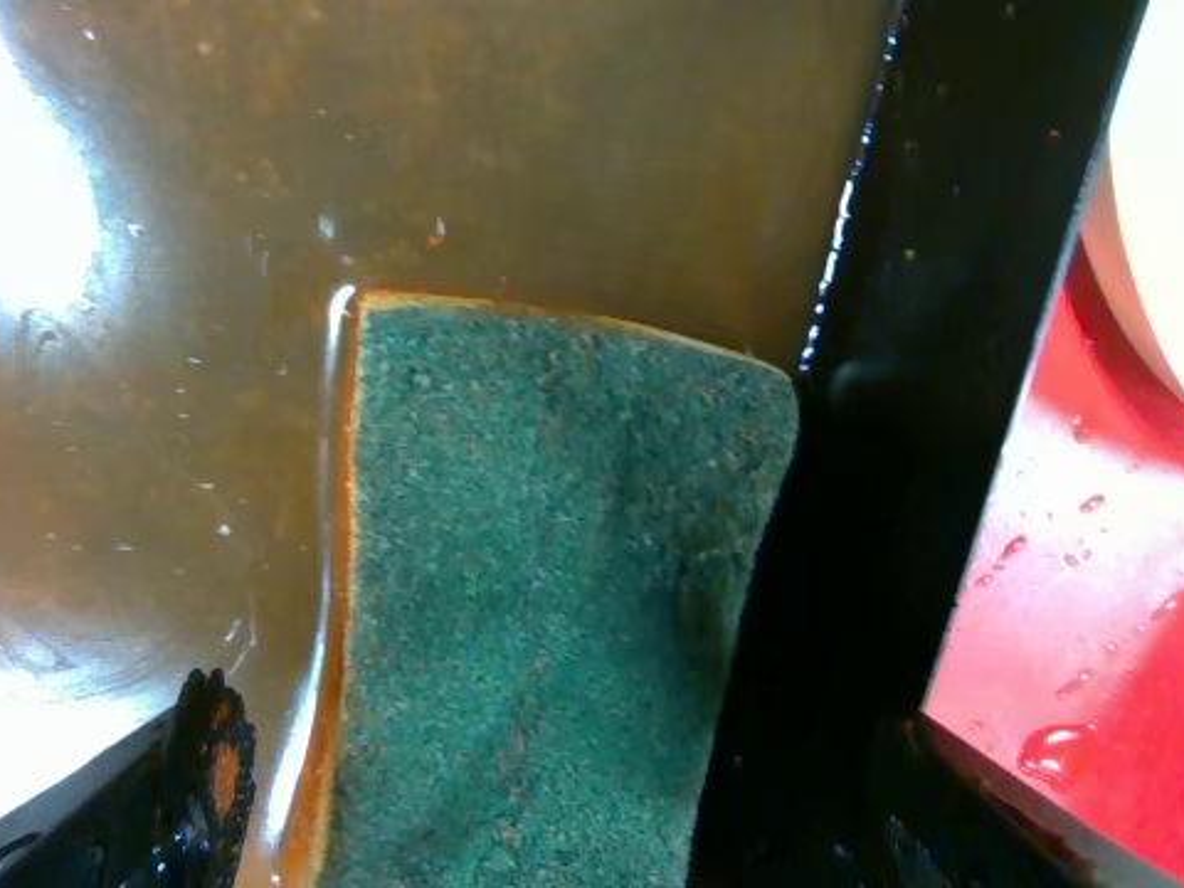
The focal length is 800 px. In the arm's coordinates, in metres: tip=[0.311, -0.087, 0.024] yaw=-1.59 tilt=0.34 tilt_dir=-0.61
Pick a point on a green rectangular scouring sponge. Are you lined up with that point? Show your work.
Green rectangular scouring sponge: at (548, 593)
Spot straight below the gripper: (518, 670)
Error right in the image ≈ 0.004 m
Error up in the image ≈ 0.011 m
Image right, in the arm's axes = (cos(yaw), sin(yaw)) = (cos(-1.59), sin(-1.59)) = (-0.019, -1.000)
Image up, in the arm's axes = (-sin(yaw), cos(yaw)) = (1.000, -0.019)
Move = error right × image right + error up × image up = 0.004 × (-0.019, -1.000) + 0.011 × (1.000, -0.019) = (0.011, -0.004) m
New position = tip + move = (0.311, -0.087) + (0.011, -0.004) = (0.322, -0.091) m
Distance to move = √(0.011² + (-0.004)²) = 0.012 m
Lined up (within 0.02 m)? 0.012 < 0.02, so yes
